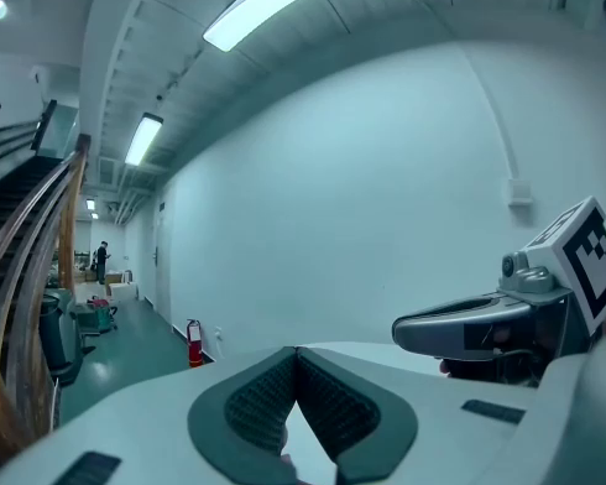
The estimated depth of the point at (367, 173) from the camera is 0.82m.
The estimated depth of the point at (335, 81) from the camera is 0.95m.
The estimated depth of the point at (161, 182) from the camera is 2.83m.
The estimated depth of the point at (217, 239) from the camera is 1.51m.
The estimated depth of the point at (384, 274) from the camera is 0.75m.
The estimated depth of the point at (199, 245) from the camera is 1.70m.
